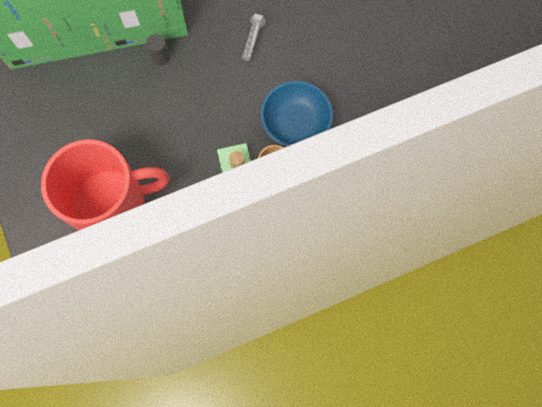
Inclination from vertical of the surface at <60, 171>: 1°
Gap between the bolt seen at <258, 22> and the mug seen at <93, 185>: 17 centimeters
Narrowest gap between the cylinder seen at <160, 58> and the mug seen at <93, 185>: 13 centimeters
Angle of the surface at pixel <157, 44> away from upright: 89°
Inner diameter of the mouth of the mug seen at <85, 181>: 8 centimeters
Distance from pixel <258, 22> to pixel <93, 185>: 27 centimeters
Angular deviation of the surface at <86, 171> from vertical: 3°
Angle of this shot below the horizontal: 75°
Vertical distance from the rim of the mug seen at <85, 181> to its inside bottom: 8 centimeters
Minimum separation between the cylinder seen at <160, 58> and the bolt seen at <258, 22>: 9 centimeters
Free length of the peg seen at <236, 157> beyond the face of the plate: 2 centimeters
